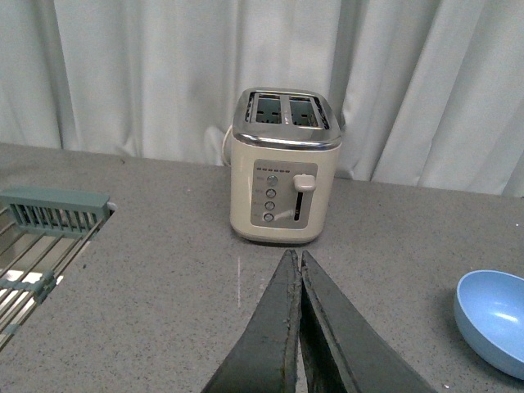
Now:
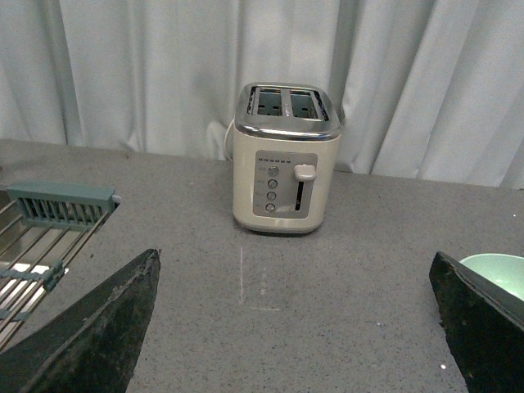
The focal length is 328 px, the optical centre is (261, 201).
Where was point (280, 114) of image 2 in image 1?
[279, 121]
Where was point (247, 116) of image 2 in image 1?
[245, 124]
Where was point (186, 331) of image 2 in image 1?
[180, 347]
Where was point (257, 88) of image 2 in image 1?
[256, 93]
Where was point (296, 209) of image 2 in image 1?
[295, 219]
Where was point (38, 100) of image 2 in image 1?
[33, 103]
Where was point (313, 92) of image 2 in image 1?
[312, 98]
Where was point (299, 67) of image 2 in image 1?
[298, 72]
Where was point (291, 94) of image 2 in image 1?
[291, 100]
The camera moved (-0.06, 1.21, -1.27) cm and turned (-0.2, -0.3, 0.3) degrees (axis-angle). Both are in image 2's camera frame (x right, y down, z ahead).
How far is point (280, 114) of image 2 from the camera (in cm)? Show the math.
In image 1: (279, 121)
Lens distortion: small
With the camera's turn undone = (279, 121) rotated by (0.2, 0.3, -0.3) degrees = (280, 120)
Parallax in y = 120 − 114 = 6 px, too small to triangulate
Estimated depth ≈ 50.5 cm
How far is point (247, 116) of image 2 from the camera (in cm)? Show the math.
In image 1: (245, 124)
Lens distortion: small
With the camera's turn undone = (245, 124) rotated by (0.2, 0.3, -0.3) degrees = (246, 123)
Parallax in y = 123 − 116 = 7 px, too small to triangulate
Estimated depth ≈ 45.4 cm
